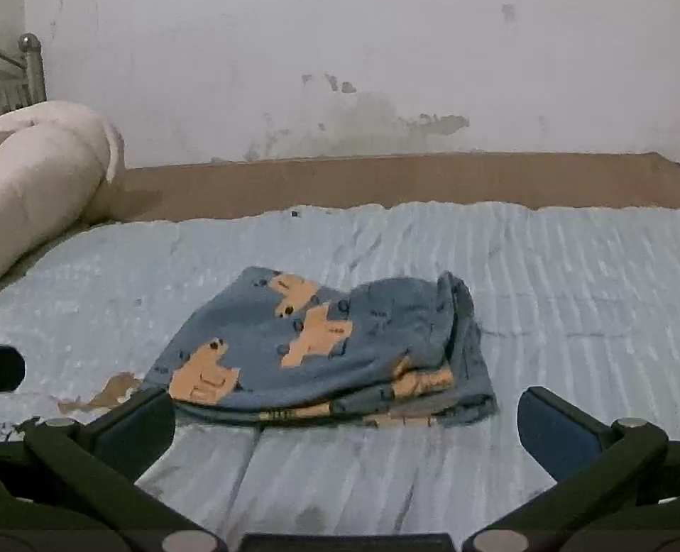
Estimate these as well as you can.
The photo places point x=401, y=157 at a depth of 1.42 m.
From the look of it, the pants at x=326, y=350 are 0.37 m from the camera.
The photo places point x=194, y=42 at a depth of 1.53 m.
Going straight from the pants at x=326, y=350 to point x=334, y=0 covers 1.32 m.
The estimated depth of point x=650, y=86 from the camera is 1.24 m.
